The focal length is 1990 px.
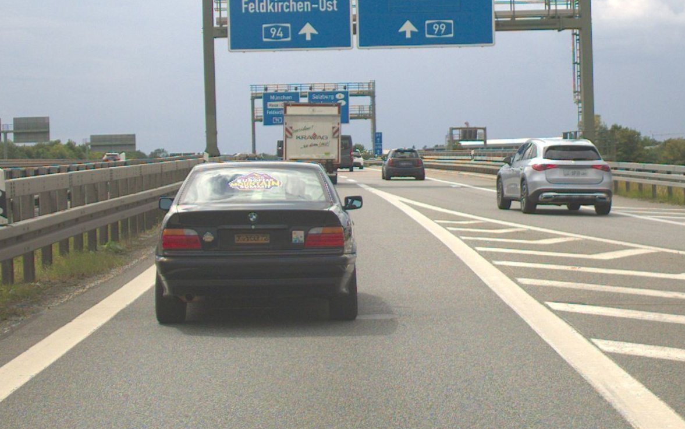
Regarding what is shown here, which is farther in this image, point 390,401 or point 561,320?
point 561,320

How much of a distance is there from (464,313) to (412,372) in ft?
15.2

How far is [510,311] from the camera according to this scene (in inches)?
703

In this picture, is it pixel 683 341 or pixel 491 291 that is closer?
pixel 683 341

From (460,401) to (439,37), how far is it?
65.1 meters

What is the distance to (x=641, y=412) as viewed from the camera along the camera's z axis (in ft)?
37.0

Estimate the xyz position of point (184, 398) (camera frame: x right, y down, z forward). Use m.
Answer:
(-0.95, 1.11, 12.09)

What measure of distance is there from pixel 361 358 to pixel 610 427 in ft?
12.8

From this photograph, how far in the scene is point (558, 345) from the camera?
1496cm

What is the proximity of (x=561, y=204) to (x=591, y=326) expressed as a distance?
25.7 meters

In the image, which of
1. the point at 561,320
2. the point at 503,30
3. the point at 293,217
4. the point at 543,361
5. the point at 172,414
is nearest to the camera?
the point at 172,414

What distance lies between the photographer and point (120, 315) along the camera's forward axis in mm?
17945

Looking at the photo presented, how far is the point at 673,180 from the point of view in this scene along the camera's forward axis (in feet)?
177

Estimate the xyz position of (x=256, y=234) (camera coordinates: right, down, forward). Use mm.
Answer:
(-642, 145, 15025)

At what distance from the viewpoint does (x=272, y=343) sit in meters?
15.3

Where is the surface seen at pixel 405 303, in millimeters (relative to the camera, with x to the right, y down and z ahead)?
(597, 841, 18954)

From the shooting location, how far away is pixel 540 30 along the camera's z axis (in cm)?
7683

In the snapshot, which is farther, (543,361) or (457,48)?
(457,48)

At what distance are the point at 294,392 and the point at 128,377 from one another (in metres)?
1.36

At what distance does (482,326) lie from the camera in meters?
16.5

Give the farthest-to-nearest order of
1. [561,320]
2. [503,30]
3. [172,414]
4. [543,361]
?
[503,30] → [561,320] → [543,361] → [172,414]

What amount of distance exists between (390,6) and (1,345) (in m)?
61.0

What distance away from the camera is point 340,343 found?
50.2 feet
